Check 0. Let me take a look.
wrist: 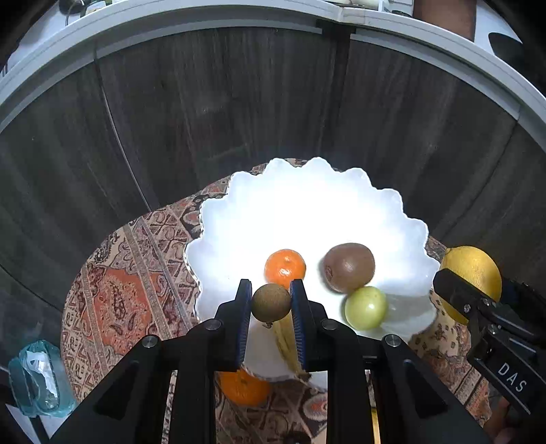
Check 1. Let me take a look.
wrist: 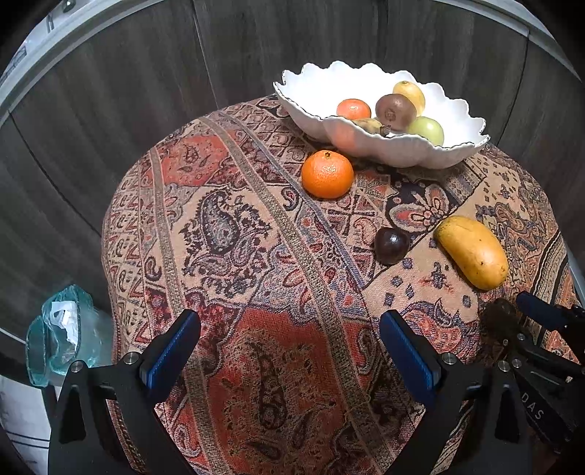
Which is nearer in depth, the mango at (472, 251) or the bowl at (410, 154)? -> the mango
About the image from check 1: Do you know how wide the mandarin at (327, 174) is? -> Best guess: 0.048 metres.
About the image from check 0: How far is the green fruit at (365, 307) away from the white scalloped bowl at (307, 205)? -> Roughly 0.164 metres.
